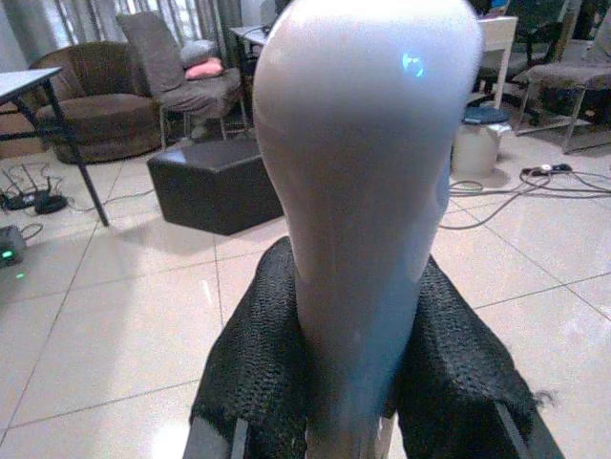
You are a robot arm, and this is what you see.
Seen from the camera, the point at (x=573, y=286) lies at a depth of 116 cm.
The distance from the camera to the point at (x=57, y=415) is 92 cm.
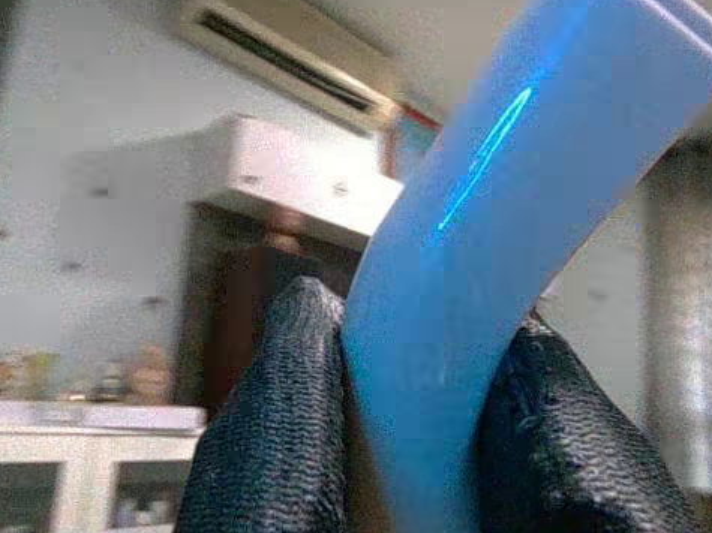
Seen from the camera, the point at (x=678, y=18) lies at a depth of 7 cm.
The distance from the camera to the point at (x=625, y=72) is 7 cm.
